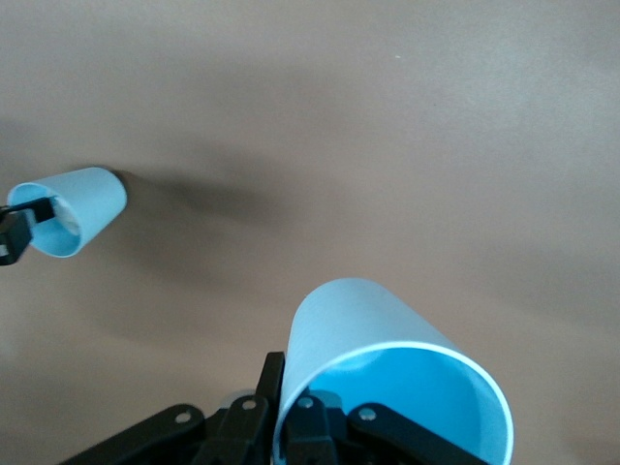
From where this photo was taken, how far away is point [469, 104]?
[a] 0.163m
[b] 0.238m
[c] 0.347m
c
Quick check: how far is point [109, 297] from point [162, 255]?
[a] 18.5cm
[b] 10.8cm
b
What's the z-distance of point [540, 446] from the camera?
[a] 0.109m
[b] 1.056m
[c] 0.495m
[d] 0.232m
c
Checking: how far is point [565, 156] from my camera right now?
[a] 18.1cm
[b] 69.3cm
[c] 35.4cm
c
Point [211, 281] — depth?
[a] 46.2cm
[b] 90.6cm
a
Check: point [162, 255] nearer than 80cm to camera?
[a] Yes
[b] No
a
